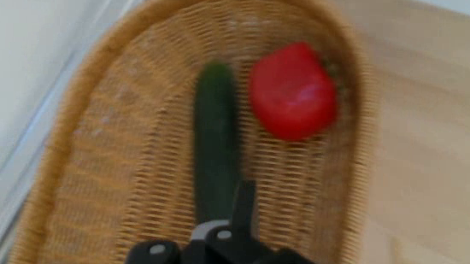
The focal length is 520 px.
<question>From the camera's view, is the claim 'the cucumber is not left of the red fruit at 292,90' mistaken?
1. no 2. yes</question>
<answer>2.</answer>
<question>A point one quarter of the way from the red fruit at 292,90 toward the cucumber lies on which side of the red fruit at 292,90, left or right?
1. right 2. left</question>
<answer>2.</answer>
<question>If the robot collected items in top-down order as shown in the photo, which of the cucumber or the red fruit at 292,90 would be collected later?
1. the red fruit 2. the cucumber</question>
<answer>2.</answer>
